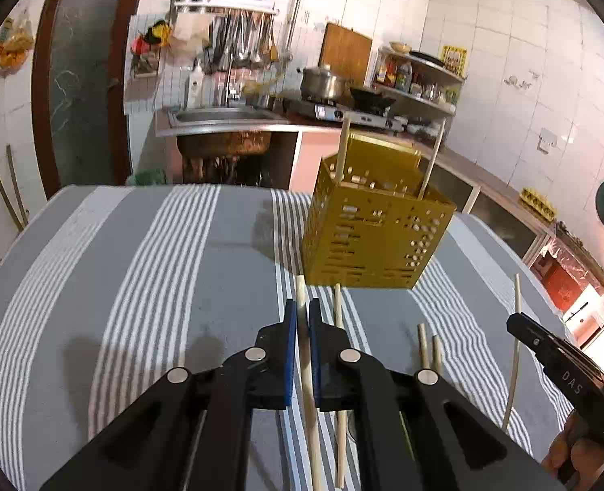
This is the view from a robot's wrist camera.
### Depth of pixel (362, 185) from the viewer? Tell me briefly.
Looks like 0.299 m.

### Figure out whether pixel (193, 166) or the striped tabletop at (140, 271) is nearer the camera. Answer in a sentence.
The nearer one is the striped tabletop at (140, 271).

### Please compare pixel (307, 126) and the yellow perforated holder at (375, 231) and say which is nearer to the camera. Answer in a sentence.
The yellow perforated holder at (375, 231) is nearer.

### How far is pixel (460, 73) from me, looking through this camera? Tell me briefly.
Looks like 1.389 m.

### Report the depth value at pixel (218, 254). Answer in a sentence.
I'd say 0.295 m.

